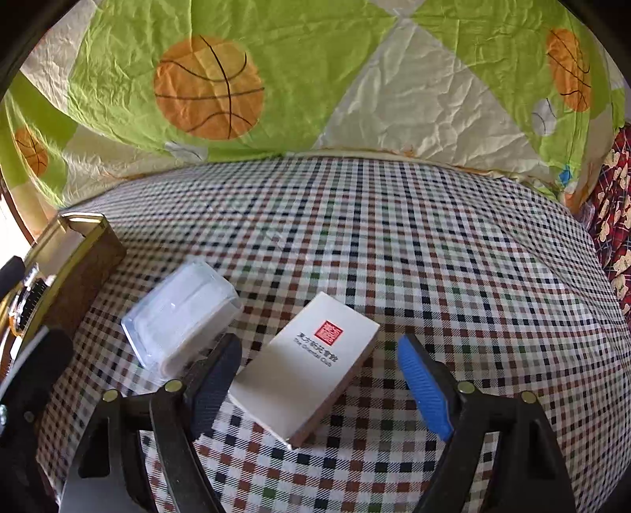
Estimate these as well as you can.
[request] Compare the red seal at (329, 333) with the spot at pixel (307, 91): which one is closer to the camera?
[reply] The red seal at (329, 333)
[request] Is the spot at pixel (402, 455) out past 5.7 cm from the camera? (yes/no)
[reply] Yes
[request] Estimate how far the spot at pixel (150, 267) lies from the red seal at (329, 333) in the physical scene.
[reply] 18.0 cm
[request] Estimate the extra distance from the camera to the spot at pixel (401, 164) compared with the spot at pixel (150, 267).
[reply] 10.3 cm
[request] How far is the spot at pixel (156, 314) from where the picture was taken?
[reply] 13.2 cm
